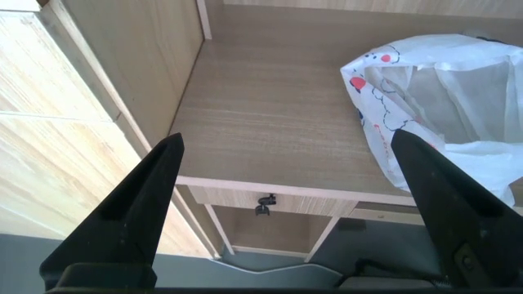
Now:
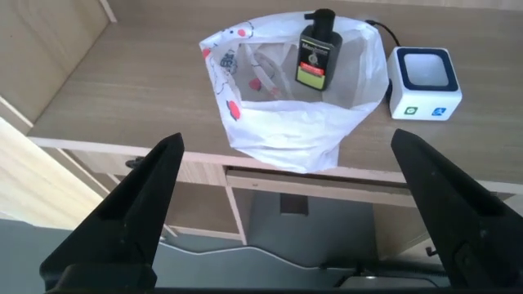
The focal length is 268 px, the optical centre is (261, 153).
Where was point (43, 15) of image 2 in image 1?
[169, 39]
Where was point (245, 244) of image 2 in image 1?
[306, 261]
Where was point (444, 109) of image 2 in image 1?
out of view
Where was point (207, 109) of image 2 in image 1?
[347, 140]
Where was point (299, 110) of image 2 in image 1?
[507, 155]
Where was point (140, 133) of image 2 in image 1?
[283, 170]
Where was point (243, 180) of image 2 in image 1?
[369, 212]
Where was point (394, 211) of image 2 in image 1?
hidden
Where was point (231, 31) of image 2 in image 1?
[375, 56]
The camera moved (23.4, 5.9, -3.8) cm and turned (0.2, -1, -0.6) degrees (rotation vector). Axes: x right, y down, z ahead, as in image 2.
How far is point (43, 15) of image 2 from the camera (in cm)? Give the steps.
Same point in image 1: (169, 39)
Lens distortion: small
Without the rotation = (169, 39) rotated by (-0.2, 1, 0.6) degrees = (176, 40)
Disparity in x = 176 − 43 = 133 px
Pixels from centre = 176 − 261 = -85 px
Depth = (focal length × move right − pixels from centre × move ahead) ÷ disparity = (268 × 23.4 − (-85) × (-3.8)) ÷ 133 = (6271.2 − 323) ÷ 133 = 5948.2 ÷ 133 = 44.7 cm
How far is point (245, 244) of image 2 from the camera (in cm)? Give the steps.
Same point in image 1: (306, 261)
Lens distortion: small
Without the rotation = (306, 261) rotated by (-0.2, 1, 0.6) degrees = (310, 263)
Disparity in x = 310 − 245 = 65 px
Pixels from centre = 310 − 261 = 49 px
Depth = (focal length × move right − pixels from centre × move ahead) ÷ disparity = (268 × 23.4 − 49 × (-3.8)) ÷ 65 = (6271.2 − (-186.2)) ÷ 65 = 6457.4 ÷ 65 = 99.3 cm
